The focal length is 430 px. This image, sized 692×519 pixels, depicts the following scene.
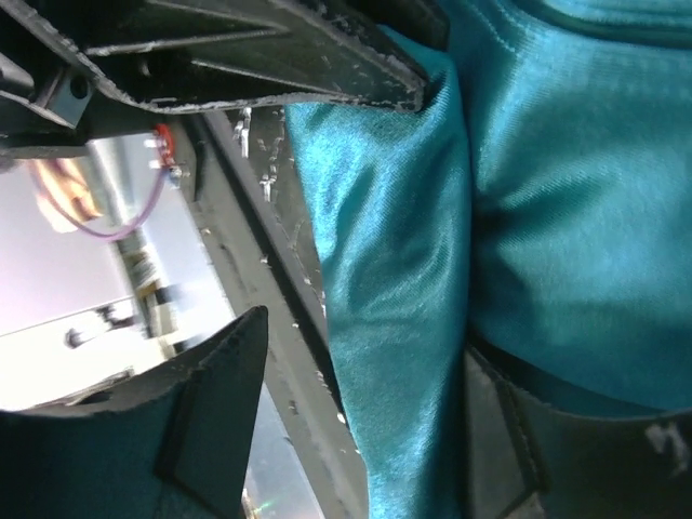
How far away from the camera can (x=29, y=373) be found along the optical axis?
8.008 feet

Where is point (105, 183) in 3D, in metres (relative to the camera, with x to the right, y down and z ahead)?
(-0.478, -0.158, 0.819)

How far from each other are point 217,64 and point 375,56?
4.5 cm

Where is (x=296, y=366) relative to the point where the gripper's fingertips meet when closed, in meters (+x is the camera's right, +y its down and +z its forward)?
(-0.035, 0.050, 0.138)

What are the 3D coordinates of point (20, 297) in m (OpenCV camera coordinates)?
(-1.517, 0.155, 1.922)

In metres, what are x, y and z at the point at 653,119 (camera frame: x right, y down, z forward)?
(0.059, -0.028, 0.081)

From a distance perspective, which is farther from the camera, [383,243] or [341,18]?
[383,243]

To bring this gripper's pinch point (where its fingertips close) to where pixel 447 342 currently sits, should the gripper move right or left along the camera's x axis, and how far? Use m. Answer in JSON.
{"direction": "right", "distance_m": 0.027}

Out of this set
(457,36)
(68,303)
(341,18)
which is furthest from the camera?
(68,303)

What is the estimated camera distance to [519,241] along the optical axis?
114mm

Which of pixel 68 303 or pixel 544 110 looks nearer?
pixel 544 110

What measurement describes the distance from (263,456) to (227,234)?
0.27 meters

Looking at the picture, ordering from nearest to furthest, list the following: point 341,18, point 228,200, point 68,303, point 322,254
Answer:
1. point 341,18
2. point 322,254
3. point 228,200
4. point 68,303

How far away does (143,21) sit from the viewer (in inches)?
3.78

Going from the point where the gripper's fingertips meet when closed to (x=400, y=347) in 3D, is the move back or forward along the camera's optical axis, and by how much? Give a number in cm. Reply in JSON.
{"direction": "back", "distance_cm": 3.1}

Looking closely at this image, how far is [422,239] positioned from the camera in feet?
0.38

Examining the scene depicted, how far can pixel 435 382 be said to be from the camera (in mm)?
113

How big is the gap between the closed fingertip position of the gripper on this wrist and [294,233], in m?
0.10

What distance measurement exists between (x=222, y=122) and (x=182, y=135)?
73 millimetres

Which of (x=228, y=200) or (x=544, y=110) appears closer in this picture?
(x=544, y=110)

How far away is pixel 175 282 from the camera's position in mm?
635

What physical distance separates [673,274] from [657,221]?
1.1 centimetres

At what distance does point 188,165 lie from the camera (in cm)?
35.2

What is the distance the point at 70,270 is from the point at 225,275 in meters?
2.07

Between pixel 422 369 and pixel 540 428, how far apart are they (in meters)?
0.05

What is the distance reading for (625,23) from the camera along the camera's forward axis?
81 mm

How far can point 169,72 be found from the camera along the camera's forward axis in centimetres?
11.5
